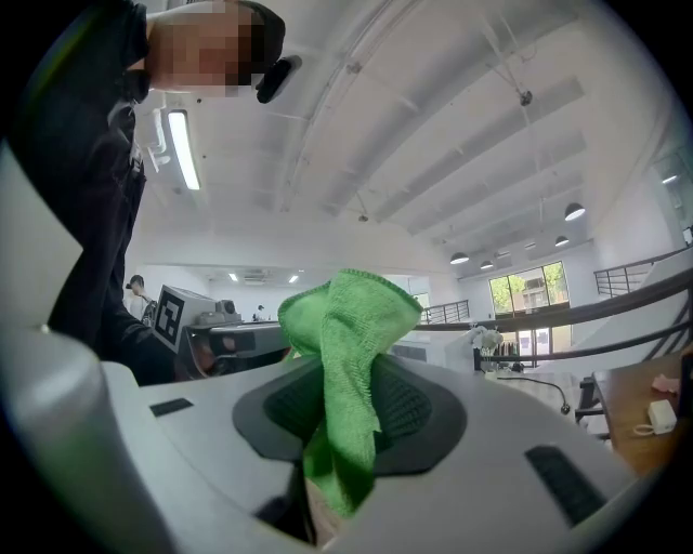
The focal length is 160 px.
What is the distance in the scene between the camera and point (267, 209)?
9.955ft

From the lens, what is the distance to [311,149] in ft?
6.074

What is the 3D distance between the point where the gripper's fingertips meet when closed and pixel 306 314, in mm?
34

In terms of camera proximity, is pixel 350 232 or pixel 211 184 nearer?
pixel 211 184

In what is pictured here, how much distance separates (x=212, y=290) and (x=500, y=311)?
31.405 ft

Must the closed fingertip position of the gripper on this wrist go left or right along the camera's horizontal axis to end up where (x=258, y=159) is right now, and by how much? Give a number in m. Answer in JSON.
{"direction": "left", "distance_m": 1.383}

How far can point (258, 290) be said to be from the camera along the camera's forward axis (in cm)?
460.1

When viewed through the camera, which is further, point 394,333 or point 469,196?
point 469,196

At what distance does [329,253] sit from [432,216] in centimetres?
286.5

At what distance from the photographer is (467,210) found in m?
3.526

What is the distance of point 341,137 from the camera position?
6.432 feet

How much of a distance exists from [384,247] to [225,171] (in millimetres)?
3690

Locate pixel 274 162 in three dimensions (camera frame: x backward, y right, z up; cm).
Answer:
(-212.4, -116.4, 172.8)

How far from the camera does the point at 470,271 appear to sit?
5.287 meters

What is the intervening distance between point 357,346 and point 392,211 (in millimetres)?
4026

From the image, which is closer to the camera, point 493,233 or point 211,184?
point 211,184

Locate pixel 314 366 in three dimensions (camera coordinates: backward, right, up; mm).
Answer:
(-85, -20, -53)

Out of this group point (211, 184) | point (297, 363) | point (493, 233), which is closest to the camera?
point (297, 363)

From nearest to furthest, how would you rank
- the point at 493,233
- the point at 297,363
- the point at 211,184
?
1. the point at 297,363
2. the point at 211,184
3. the point at 493,233

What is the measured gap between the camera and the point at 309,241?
3.277 meters

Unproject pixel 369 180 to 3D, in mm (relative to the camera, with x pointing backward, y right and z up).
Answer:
(-2872, 388, 1801)

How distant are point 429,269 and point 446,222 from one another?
1.473m

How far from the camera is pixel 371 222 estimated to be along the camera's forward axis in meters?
4.051

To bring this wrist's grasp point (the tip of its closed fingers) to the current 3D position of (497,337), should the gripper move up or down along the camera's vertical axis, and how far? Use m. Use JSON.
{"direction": "down", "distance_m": 0.178}

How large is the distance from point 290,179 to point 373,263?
2479 millimetres

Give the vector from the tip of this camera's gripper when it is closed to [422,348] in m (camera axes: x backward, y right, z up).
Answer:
(-0.574, 0.345, -0.294)

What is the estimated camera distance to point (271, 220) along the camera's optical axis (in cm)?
302.2
